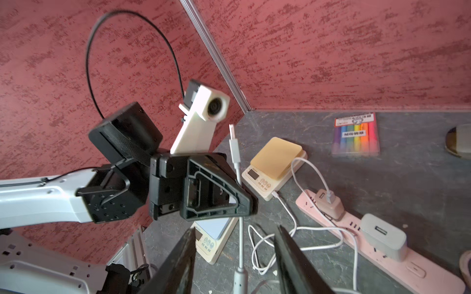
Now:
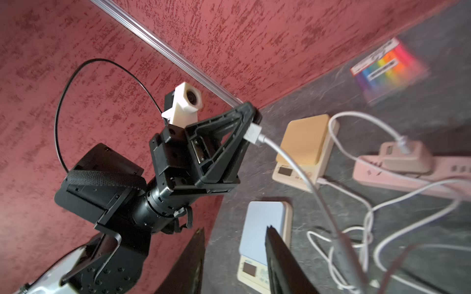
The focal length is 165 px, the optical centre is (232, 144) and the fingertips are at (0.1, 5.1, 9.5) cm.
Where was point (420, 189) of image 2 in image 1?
[328, 228]
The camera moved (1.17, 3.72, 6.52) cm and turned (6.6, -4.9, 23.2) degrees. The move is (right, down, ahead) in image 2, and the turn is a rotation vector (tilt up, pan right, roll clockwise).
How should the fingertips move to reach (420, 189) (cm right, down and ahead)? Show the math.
Same point in image 1: (328, 228)
Lens distortion: small, but non-square pixels can throw off triangulation
Depth by eye ≈ 21.2 cm
Right of the camera ≈ 24.3 cm
Down from the camera ≈ 5.5 cm
Offset = (right, down, depth) − fingertips = (24.3, 5.5, 21.2) − (0.1, 5.1, 9.5) = (24.2, 0.4, 11.7) cm
Is that point where the fingertips would close? no
